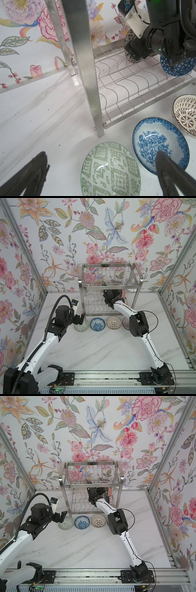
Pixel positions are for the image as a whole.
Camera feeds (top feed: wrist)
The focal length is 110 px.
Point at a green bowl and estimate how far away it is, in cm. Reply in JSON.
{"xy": [110, 169], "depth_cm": 26.7}
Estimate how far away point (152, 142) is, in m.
0.292
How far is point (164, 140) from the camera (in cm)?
28.5
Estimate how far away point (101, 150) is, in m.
0.266
